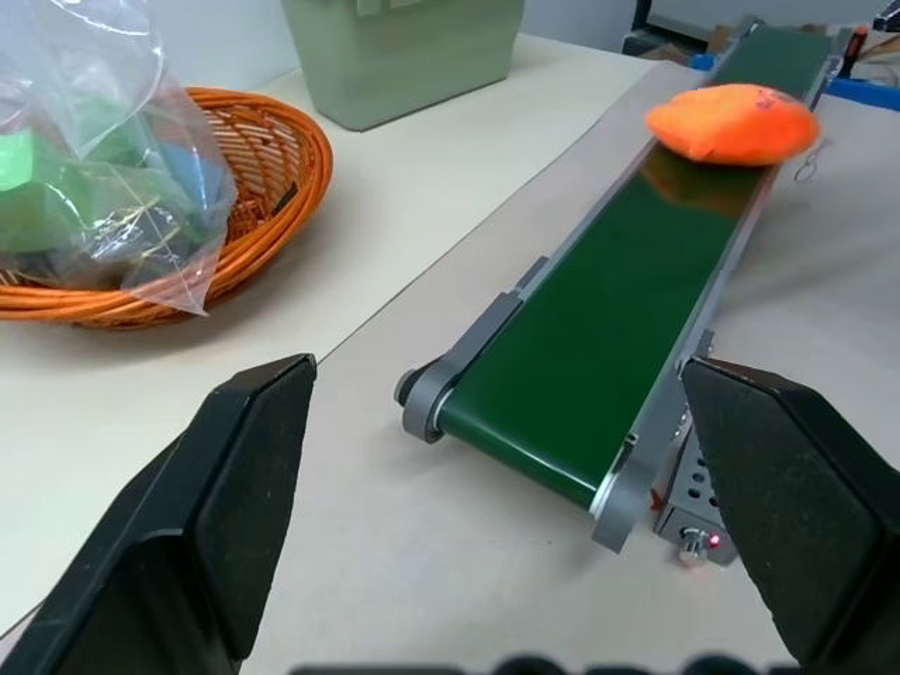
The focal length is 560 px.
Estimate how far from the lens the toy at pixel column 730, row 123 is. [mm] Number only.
373
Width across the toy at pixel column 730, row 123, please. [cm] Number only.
6
